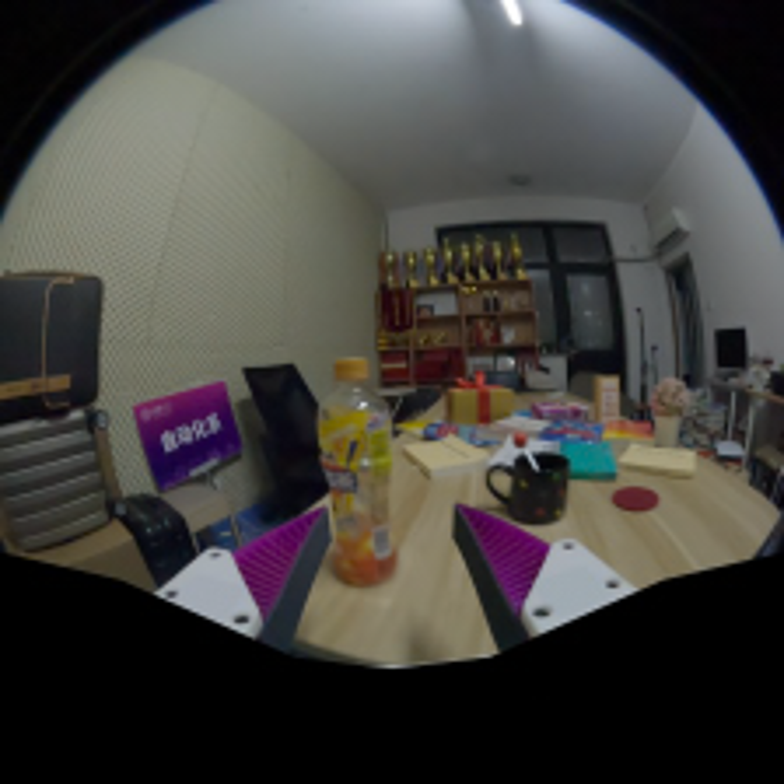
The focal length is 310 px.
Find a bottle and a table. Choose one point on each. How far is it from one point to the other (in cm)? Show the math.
Bottle: pixel (358, 474), depth ≈ 25.0 cm
Table: pixel (421, 603), depth ≈ 23.1 cm
Difference in the image plane ≈ 13.8 cm
Depth difference = 25.0 − 23.1 = 1.9 cm
Straight-line distance = √(difference in the image plane² + depth difference²) = √(13.8² + 1.9²) = 13.9 cm
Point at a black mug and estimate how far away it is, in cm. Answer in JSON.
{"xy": [530, 484], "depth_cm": 35.9}
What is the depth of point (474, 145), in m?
2.140
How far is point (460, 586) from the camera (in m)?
0.252
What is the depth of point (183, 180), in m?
1.002
